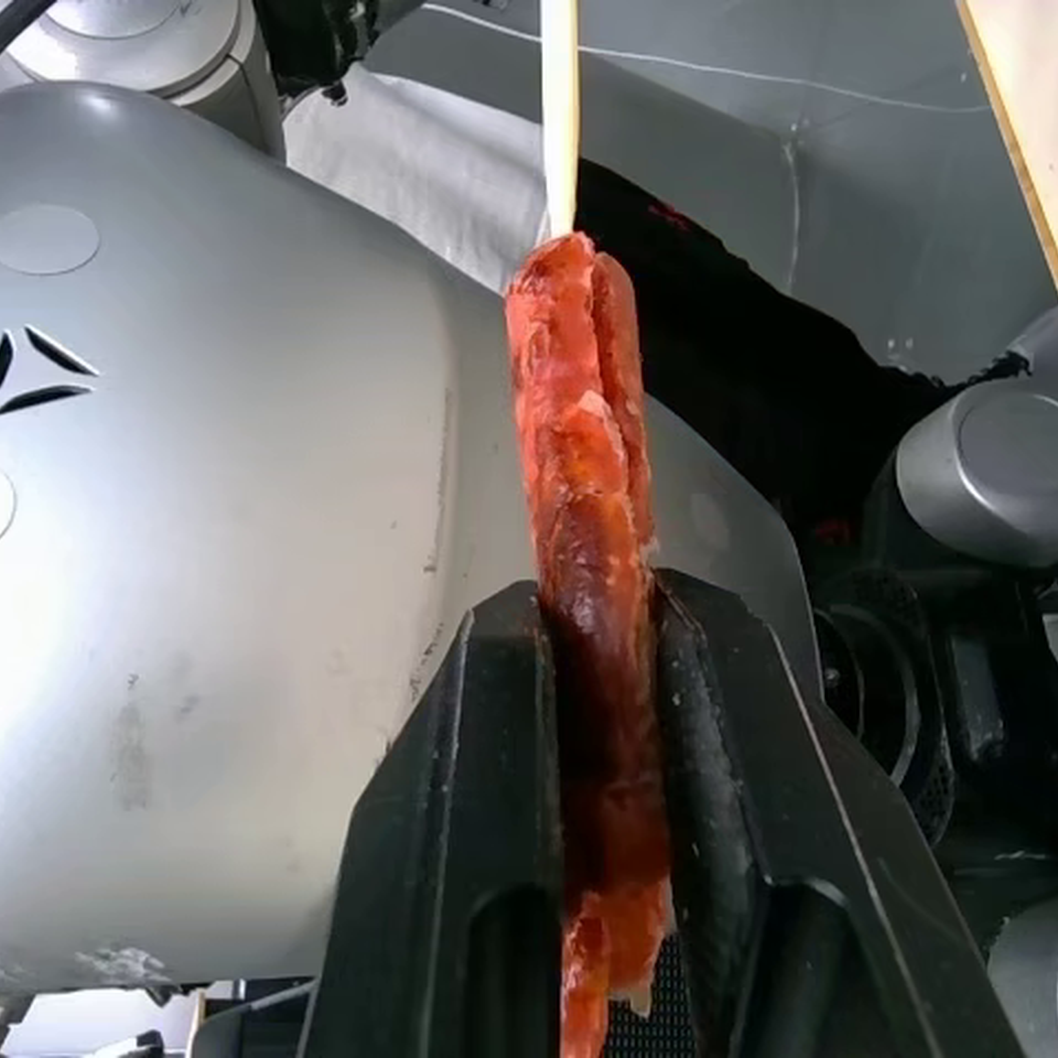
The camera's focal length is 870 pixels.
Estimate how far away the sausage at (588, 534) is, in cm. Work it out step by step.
Real size ≈ 8.2 cm
Opposite edges: (567, 237), (622, 993)
Size in the image = √((622 - 567)² + (993 - 237)²) = 758 px
Distance from the camera = focal length × real size / size in the image = 870 × 8.2 / 758 = 9.4 cm
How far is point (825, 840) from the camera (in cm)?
6.0
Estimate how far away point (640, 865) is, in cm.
7.9
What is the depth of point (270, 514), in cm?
17.0
